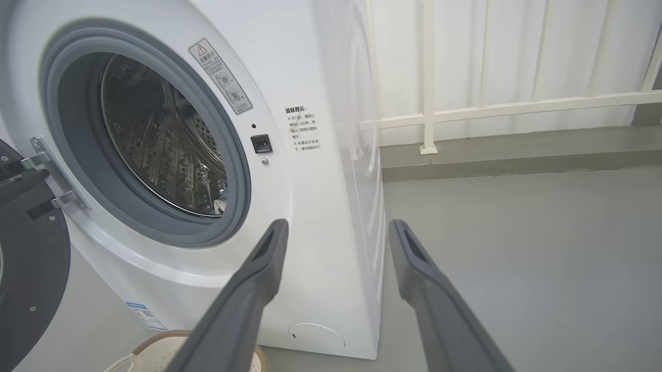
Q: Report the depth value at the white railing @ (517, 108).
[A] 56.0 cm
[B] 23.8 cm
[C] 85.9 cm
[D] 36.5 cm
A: C
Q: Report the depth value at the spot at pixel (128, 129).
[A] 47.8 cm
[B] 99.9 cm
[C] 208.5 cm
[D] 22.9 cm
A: A
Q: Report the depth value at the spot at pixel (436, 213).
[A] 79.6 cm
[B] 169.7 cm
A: A
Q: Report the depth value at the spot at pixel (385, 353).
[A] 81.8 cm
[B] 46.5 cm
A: B
